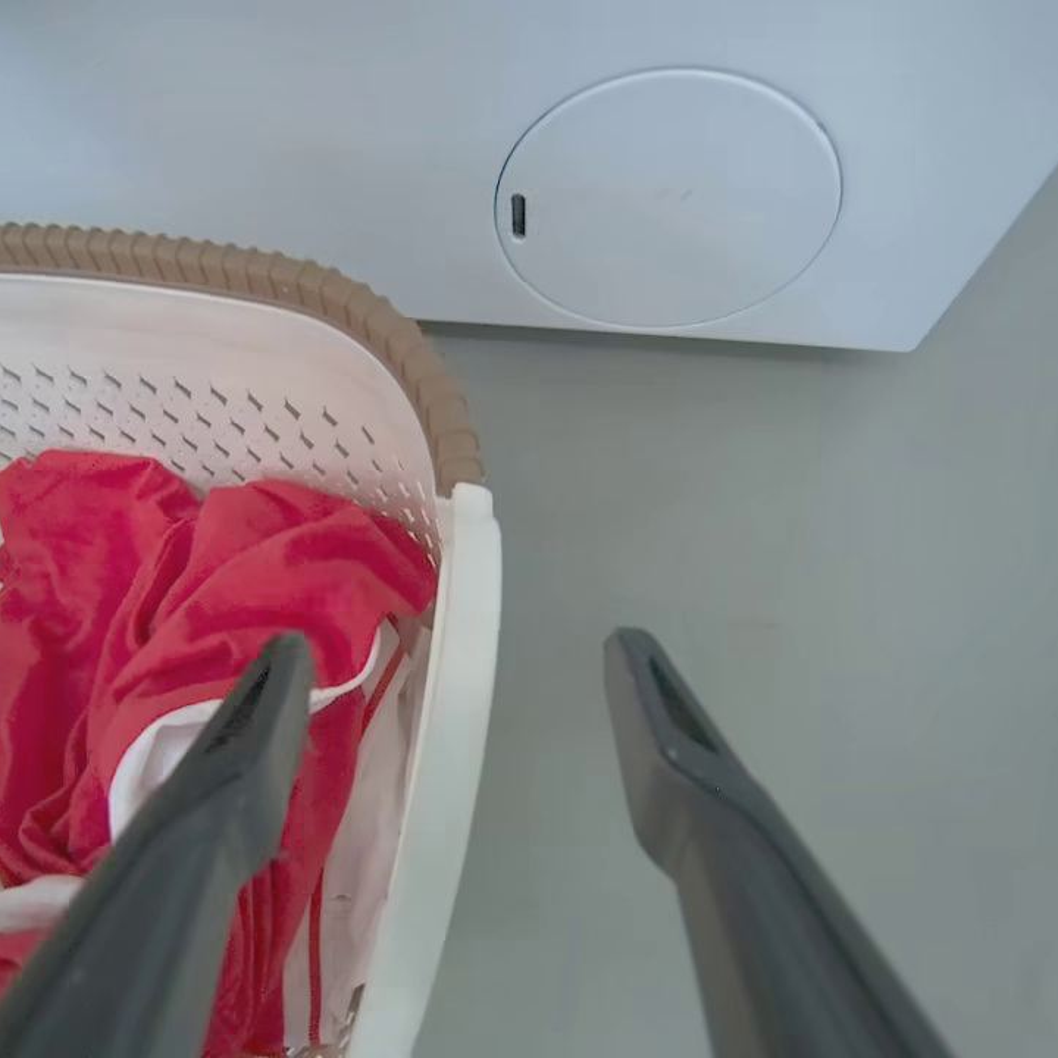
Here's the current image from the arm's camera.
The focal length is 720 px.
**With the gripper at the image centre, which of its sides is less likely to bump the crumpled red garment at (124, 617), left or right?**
right

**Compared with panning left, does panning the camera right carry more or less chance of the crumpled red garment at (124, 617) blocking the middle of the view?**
less

